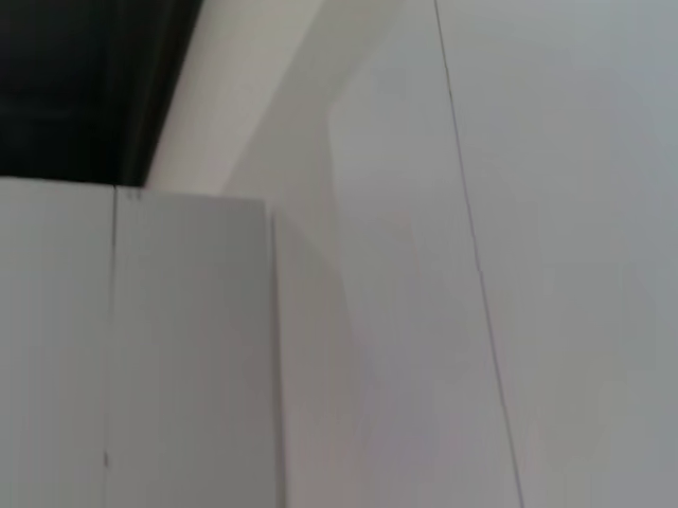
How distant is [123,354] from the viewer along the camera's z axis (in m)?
1.415

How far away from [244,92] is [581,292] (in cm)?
137.3

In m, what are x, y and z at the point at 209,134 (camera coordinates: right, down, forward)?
(-0.463, -0.412, 2.176)

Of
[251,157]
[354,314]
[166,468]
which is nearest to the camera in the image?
[354,314]

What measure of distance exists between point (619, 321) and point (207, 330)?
1.059 meters

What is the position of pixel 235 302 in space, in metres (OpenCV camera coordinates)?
(-0.263, 0.109, 1.527)

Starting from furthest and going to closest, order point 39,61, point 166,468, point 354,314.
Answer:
point 39,61
point 166,468
point 354,314

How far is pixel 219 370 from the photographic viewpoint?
1.461m

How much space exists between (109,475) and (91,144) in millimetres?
3049

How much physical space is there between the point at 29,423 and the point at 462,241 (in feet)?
3.276

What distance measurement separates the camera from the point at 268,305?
1546 mm

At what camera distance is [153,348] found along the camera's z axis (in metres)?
1.436

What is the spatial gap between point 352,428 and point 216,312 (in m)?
0.534

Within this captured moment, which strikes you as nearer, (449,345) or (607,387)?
(607,387)

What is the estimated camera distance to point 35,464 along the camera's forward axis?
129.3cm

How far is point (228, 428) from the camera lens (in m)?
1.422

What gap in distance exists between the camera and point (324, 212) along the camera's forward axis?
1.272 meters

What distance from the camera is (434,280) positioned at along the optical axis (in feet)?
2.893

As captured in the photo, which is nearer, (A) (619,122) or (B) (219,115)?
(A) (619,122)

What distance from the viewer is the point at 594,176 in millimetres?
636

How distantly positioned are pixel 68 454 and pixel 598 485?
1082mm

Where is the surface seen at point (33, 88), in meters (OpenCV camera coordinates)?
(-1.750, -0.942, 3.625)

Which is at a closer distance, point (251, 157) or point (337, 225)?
point (337, 225)
